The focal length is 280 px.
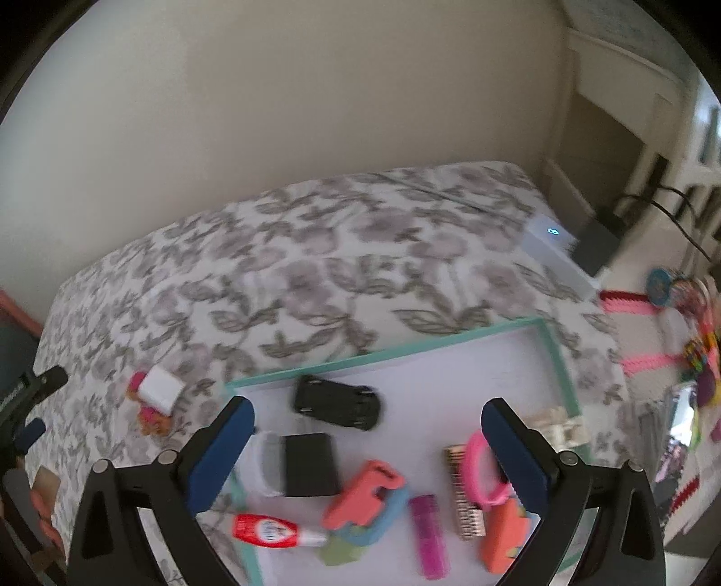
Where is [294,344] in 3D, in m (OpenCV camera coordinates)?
(-0.069, 0.026, 0.265)

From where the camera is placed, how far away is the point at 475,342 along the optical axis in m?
0.232

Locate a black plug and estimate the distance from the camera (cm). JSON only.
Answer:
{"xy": [595, 246], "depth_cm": 19.6}

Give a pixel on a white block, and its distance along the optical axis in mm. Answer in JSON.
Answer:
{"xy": [160, 390], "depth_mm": 222}

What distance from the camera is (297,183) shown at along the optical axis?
39.3 cm

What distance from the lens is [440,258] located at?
0.942ft

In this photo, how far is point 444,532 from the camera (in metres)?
0.166

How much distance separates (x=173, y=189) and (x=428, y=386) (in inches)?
20.86

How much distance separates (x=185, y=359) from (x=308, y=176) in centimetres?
33.6

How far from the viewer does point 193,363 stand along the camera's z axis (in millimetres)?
271

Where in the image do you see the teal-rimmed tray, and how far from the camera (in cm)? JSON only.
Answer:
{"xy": [557, 356], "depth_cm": 19.7}

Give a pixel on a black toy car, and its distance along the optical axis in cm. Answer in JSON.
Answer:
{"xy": [336, 401], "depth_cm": 20.7}

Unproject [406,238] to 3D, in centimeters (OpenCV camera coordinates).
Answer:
(4.7, -9.1, 30.8)

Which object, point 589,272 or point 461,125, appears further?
point 461,125

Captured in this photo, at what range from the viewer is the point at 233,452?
8.5 cm

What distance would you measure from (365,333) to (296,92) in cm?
35.8

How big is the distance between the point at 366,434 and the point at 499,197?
0.341m

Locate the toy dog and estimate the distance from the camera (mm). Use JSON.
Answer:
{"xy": [151, 417], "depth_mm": 223}

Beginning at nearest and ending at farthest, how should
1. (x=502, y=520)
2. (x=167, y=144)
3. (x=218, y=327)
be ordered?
(x=502, y=520) → (x=218, y=327) → (x=167, y=144)

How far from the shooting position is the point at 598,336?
0.727ft

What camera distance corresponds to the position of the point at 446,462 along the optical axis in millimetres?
195

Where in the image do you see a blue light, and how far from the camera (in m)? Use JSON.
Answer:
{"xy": [554, 232], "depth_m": 0.254}

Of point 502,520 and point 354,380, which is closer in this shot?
point 502,520
